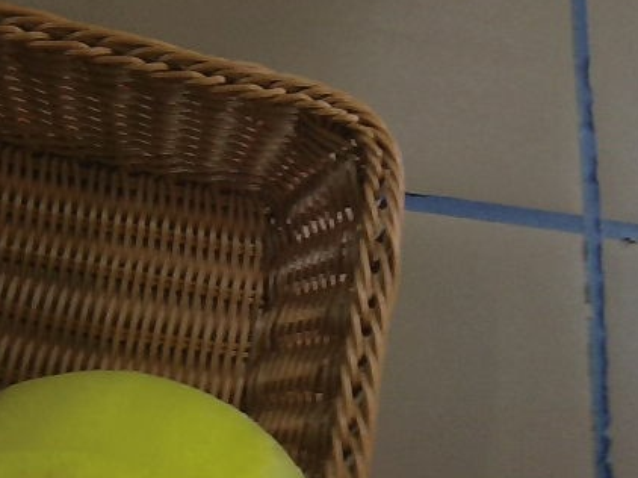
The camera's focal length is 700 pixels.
Depth estimate for the spot at pixel <563, 350>, please.
[A] 0.236 m
[B] 0.336 m
B
If I'm looking through this camera, how far away is the spot at pixel <286, 276>?
[A] 0.088 m
[B] 0.303 m
[C] 0.163 m
[D] 0.047 m
B
Checking: how far is the spot at pixel <461, 215> from the spot at pixel <558, 245>?
[A] 0.073 m
[B] 0.049 m
[C] 0.109 m
B
I need to know: is the spot at pixel <558, 245> nearer the camera than the spot at pixel <30, 259> is?
[A] No
[B] Yes
A
